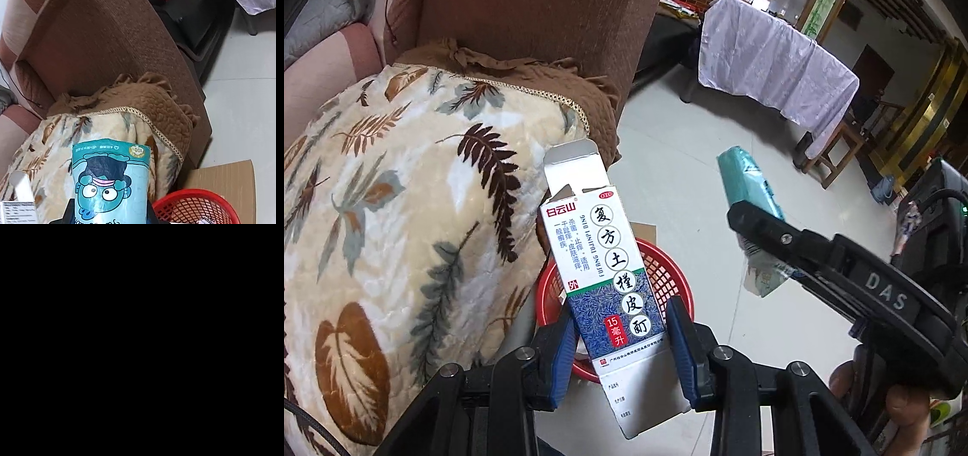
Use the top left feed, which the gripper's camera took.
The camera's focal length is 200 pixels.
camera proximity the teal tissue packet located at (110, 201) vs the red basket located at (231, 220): The teal tissue packet.
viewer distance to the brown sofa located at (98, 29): 0.49 m.
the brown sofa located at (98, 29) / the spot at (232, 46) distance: 1.16 m.
